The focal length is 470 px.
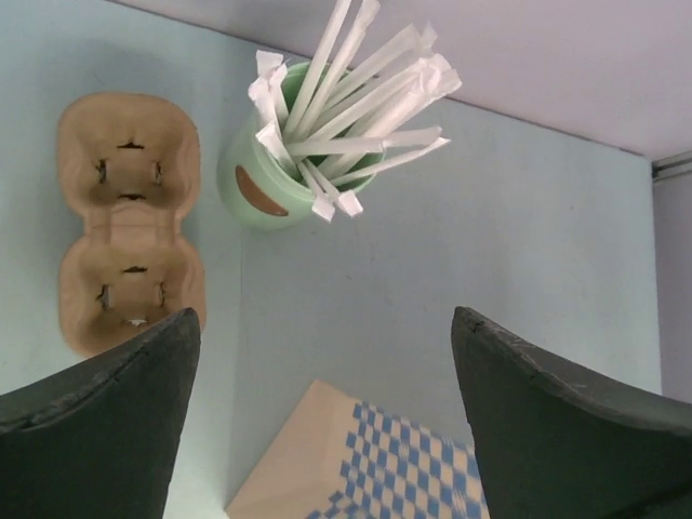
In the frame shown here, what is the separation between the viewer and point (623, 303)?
71.7cm

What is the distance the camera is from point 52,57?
1.325 feet

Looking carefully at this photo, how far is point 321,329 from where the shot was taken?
0.493 m

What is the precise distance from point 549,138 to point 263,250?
0.465 m

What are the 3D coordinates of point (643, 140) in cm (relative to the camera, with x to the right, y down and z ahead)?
(46.2, -18.6, 73.4)

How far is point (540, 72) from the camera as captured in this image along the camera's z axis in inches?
21.66

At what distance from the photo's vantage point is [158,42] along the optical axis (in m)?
0.447

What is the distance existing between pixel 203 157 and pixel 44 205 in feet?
0.482

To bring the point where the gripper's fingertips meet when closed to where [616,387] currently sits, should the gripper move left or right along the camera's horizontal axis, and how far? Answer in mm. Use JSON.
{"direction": "right", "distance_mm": 56}

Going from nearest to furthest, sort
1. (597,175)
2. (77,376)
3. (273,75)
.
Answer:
(77,376) → (273,75) → (597,175)

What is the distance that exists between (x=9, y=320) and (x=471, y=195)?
20.32 inches

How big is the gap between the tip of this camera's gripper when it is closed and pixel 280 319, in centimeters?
33.3

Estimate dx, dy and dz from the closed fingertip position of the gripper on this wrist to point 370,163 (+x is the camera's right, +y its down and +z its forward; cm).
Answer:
(2.6, -9.5, 22.4)

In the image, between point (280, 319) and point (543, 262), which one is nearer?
point (280, 319)

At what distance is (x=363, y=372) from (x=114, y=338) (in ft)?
0.854

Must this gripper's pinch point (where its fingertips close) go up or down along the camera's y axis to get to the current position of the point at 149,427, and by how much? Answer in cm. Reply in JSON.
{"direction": "down", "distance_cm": 2.1}

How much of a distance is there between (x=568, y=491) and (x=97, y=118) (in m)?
0.399

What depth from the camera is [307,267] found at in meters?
0.493

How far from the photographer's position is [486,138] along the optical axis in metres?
0.627

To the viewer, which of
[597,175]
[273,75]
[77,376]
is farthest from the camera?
[597,175]

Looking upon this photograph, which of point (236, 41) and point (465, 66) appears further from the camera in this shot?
point (465, 66)

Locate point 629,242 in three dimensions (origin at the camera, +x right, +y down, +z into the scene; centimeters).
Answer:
(44.4, -2.6, 74.0)

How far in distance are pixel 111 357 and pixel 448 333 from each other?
502mm

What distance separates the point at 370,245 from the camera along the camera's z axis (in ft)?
1.740

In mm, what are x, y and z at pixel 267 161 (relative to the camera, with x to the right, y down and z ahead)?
(-57, -70, 331)

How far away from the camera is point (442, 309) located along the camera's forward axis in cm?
56.6

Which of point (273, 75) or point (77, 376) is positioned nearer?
point (77, 376)
